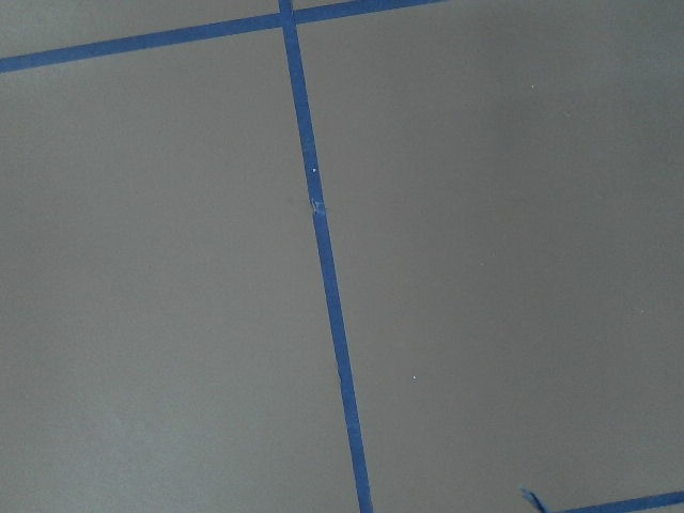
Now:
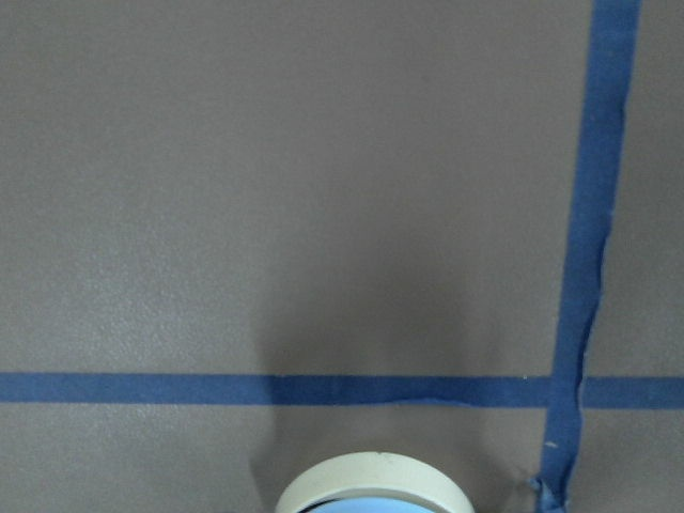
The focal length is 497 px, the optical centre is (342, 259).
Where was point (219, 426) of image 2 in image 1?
out of view
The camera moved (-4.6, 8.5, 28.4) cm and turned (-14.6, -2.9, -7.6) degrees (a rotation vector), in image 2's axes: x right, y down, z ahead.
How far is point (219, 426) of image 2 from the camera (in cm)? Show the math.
Match in image 1: out of view, so can't triangulate
Depth by eye ≈ 16.3 cm
